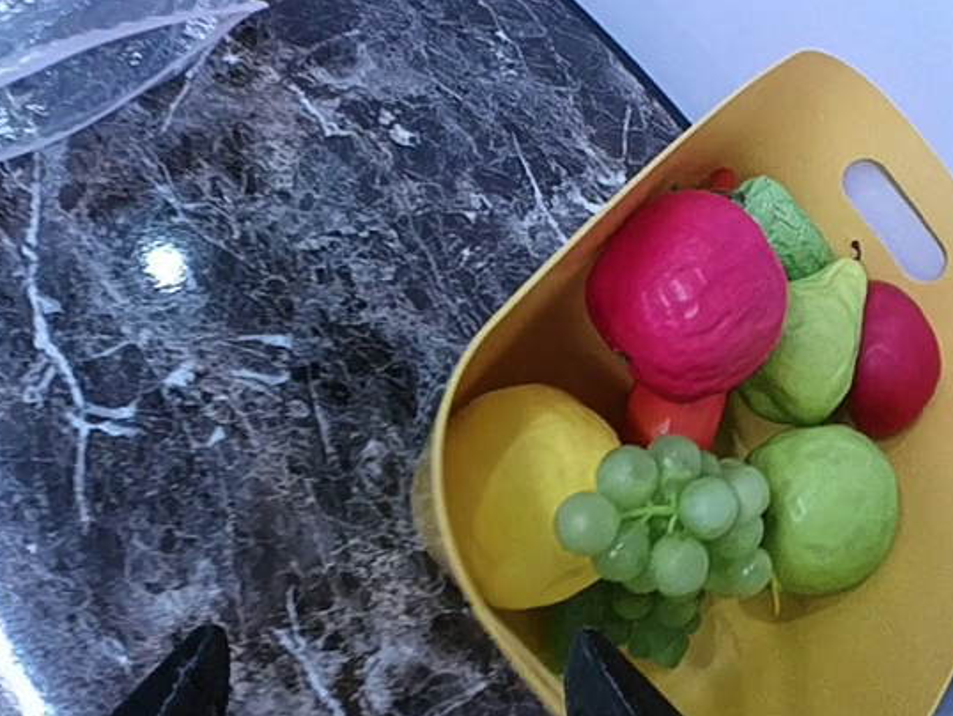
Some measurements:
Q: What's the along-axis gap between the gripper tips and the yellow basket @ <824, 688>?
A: around 4.7 centimetres
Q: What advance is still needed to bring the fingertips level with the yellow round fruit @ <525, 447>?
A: around 8.7 centimetres
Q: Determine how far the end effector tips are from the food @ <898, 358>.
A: around 28.7 centimetres
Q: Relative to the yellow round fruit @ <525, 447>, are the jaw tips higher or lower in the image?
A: lower
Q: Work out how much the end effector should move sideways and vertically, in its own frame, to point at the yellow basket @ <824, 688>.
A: right 18.5 centimetres; down 12.6 centimetres
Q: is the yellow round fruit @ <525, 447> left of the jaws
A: no
